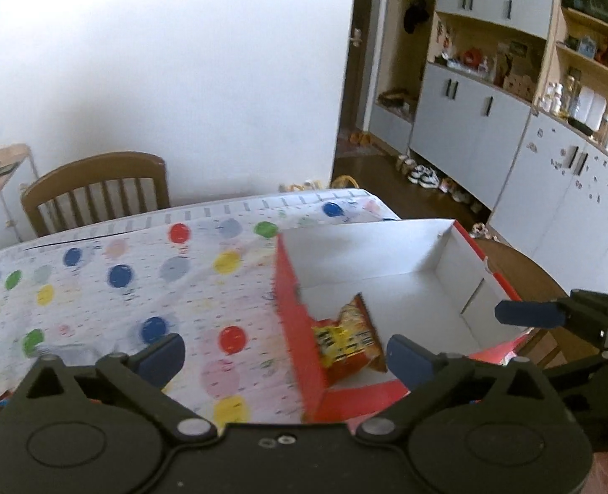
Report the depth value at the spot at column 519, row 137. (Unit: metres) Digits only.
1.50
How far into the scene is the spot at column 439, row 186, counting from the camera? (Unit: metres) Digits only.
2.30
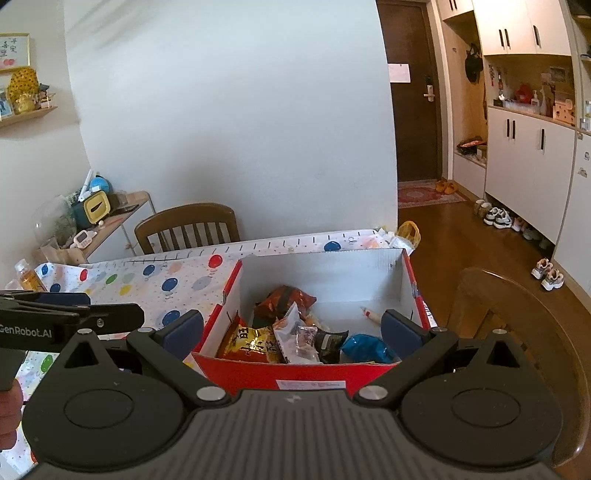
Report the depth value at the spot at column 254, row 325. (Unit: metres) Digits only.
0.44
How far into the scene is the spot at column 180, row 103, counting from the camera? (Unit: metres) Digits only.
1.09
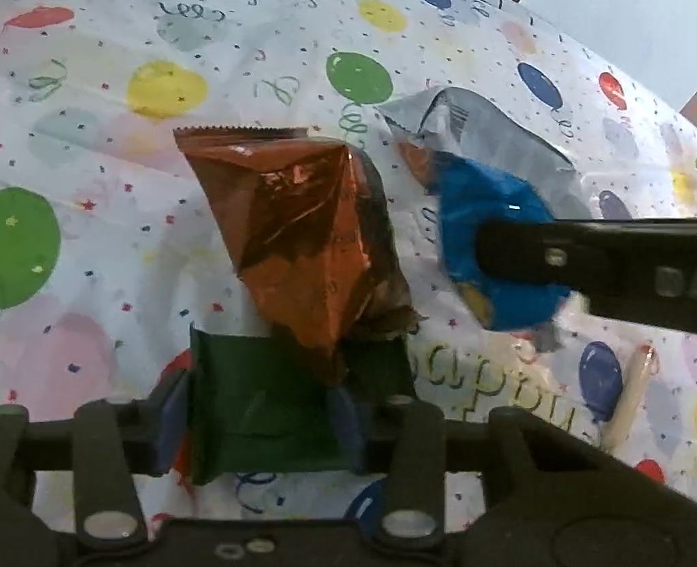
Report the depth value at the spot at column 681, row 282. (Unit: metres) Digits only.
0.09
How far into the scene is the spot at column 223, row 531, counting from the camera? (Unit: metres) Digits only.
0.06
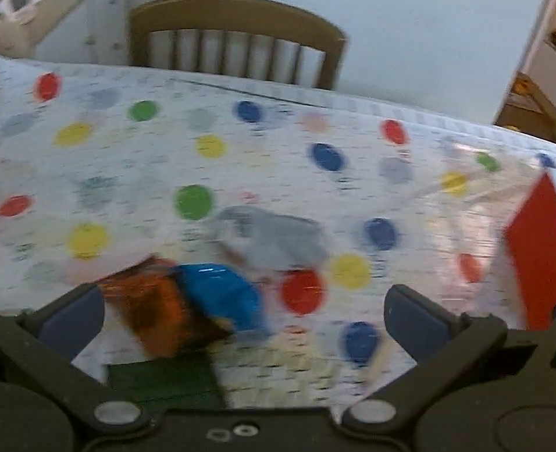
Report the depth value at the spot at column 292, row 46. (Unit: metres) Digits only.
0.87
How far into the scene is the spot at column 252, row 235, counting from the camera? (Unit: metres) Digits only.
0.40
